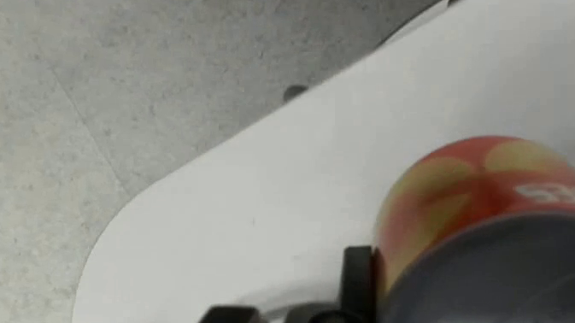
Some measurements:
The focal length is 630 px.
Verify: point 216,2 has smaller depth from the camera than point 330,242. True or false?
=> False
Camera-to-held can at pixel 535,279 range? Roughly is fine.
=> 0.12 m
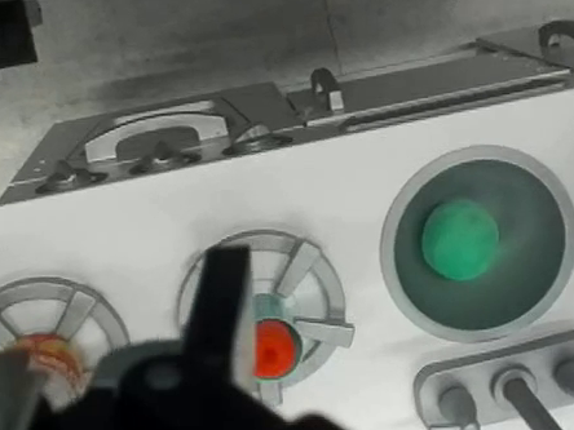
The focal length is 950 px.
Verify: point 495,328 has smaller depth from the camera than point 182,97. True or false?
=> True
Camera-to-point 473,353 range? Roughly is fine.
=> 0.76 m
